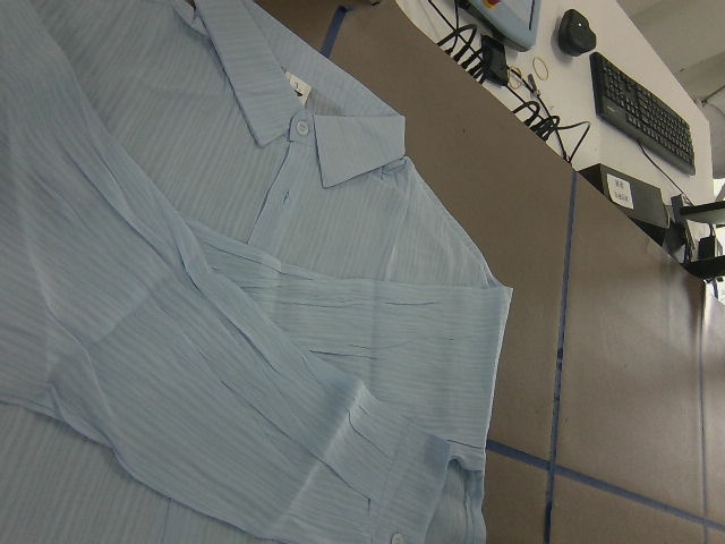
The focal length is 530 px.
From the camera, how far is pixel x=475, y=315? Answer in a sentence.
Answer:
Pixel x=475, y=315 has a depth from the camera of 53.7 cm.
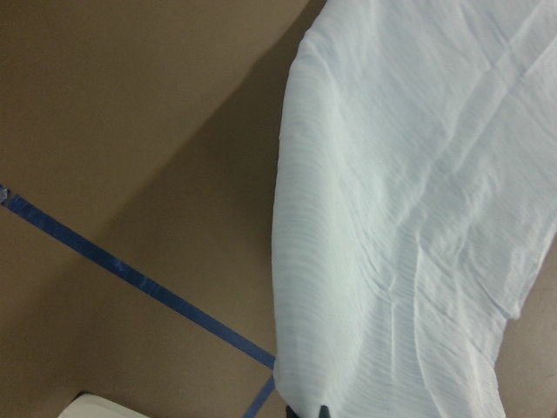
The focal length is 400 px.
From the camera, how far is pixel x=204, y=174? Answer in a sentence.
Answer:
Pixel x=204, y=174 has a depth from the camera of 27.7 cm.
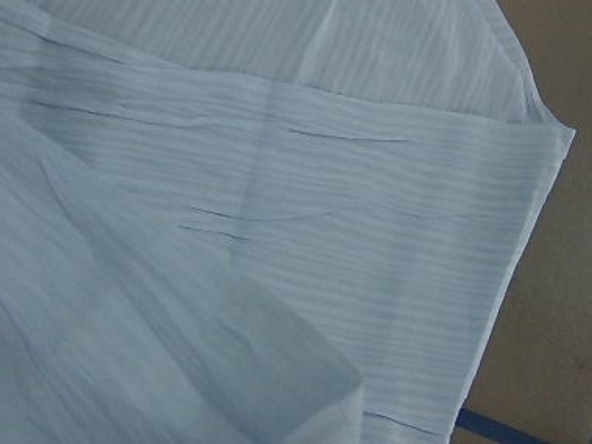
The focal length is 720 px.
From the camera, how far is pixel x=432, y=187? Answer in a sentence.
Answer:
Pixel x=432, y=187 has a depth from the camera of 35.7 cm.
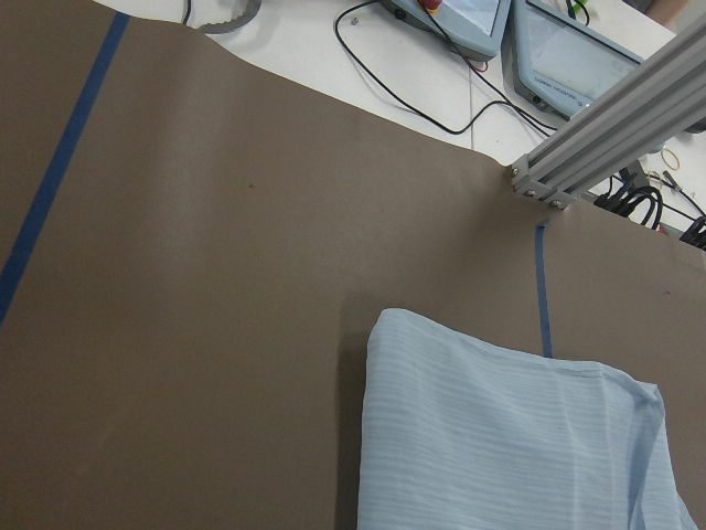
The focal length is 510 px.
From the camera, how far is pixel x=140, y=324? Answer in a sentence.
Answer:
Pixel x=140, y=324 has a depth from the camera of 30.8 cm.
